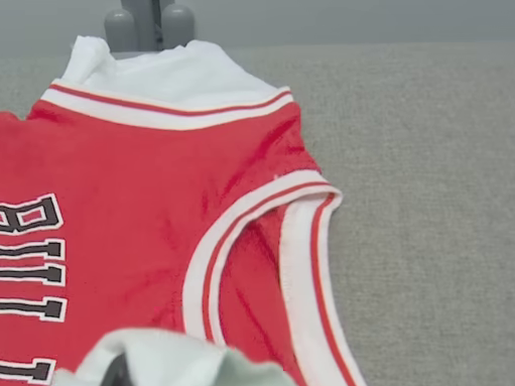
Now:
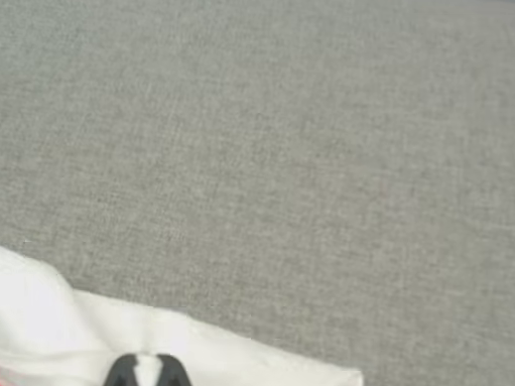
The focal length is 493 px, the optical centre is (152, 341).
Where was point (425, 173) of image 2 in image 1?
[315, 144]
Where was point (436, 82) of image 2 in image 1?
[314, 93]
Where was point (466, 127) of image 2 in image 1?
[337, 115]
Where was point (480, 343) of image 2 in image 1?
[365, 230]
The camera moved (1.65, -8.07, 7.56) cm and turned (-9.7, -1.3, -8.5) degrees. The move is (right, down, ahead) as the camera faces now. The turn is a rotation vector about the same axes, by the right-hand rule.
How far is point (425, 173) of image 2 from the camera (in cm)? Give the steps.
In image 1: (315, 144)
Lens distortion: small
Corrected for the turn = (315, 144) rotated by (9.7, 1.3, 8.5) degrees = (378, 68)
Disparity in y = 68 - 173 = -105 px
Pixels from centre = 68 - 341 = -273 px
Depth = (focal length × move down - pixels from centre × move ahead) / disparity = (493 × (-8.07) - (-273) × 7.56) / (-105) = (-3978.51 - (-2063.88)) / (-105) = -1914.63 / (-105) = 18.2 cm
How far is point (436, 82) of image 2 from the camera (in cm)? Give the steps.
In image 1: (314, 93)
Lens distortion: too large to triangulate
Depth ≈ 20.0 cm
